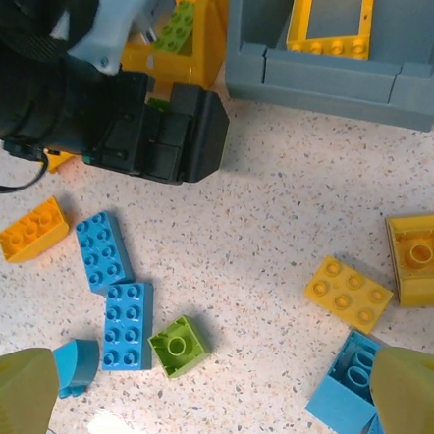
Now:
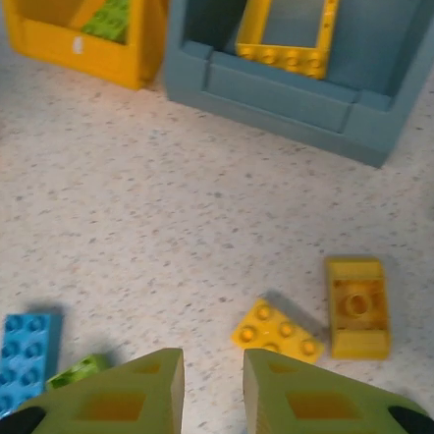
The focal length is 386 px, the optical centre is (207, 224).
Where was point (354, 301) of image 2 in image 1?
[417, 251]
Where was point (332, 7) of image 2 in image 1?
[369, 0]
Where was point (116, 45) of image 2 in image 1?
[181, 57]
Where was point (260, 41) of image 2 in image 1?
[307, 37]
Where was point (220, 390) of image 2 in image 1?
[298, 342]
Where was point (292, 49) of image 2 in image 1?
[336, 40]
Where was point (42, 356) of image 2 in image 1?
[140, 318]
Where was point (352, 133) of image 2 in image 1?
[399, 101]
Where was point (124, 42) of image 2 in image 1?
[188, 53]
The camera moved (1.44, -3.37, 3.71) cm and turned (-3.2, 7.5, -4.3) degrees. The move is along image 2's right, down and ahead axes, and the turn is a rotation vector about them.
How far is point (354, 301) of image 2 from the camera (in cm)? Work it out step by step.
Match in image 1: (417, 251)
Lens distortion: small
Corrected for the turn = (417, 251) rotated by (3.2, -7.5, 4.3) degrees = (353, 241)
Parallax in y = 241 − 301 = -60 px
Pixels from centre = 241 − 224 = 17 px
Depth = (focal length × move down − pixels from centre × move ahead) ÷ parallax = (386 × (-3.37) − 17 × 3.71) ÷ (-60) = (-1300.82 − 63.07) ÷ (-60) = -1363.89 ÷ (-60) = 22.7 cm
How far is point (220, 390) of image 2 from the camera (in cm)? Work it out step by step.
Match in image 1: (298, 342)
Lens distortion: small
Corrected for the turn = (298, 342) rotated by (3.2, -7.5, 4.3) degrees = (237, 321)
Parallax in y = 321 − 390 = -69 px
Pixels from centre = 321 − 224 = 97 px
Depth = (focal length × move down − pixels from centre × move ahead) ÷ parallax = (386 × (-3.37) − 97 × 3.71) ÷ (-69) = (-1300.82 − 359.87) ÷ (-69) = -1660.69 ÷ (-69) = 24.1 cm
